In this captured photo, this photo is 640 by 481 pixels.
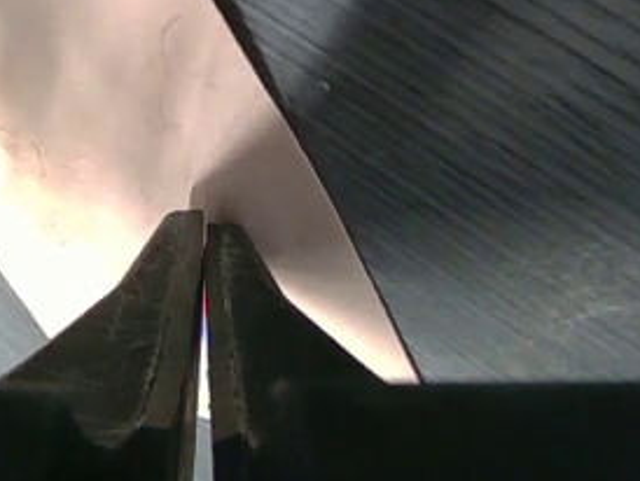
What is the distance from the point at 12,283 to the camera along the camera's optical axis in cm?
21.2

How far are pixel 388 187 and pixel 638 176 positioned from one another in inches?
1.28

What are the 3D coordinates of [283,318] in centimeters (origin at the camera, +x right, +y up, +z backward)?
(-0.4, -0.8, -10.1)

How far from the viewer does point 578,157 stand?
100 millimetres

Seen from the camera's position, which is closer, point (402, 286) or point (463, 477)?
point (463, 477)

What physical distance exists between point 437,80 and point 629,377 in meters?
0.05

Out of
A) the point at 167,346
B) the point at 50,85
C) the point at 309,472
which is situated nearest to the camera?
the point at 309,472

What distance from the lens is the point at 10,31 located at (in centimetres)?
13.9

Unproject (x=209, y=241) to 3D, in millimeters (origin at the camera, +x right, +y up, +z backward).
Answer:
(-16, 0, -133)

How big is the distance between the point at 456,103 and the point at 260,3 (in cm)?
2.6

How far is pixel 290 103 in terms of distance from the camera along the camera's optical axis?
11.8cm

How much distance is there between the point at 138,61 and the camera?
127 mm

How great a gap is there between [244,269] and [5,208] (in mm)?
90

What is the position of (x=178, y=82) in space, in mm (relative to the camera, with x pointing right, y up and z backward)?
(-20, 22, -125)

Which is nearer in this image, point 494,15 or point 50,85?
point 494,15

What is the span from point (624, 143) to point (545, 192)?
0.042 ft

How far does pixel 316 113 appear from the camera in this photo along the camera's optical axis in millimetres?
117

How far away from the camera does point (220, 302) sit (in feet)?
0.35

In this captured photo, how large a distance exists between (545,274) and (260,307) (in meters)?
0.04

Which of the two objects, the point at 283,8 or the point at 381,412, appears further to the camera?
the point at 283,8

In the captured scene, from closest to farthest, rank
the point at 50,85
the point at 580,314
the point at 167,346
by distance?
the point at 167,346
the point at 580,314
the point at 50,85

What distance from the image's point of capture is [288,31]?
0.358 ft

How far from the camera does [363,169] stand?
0.12m
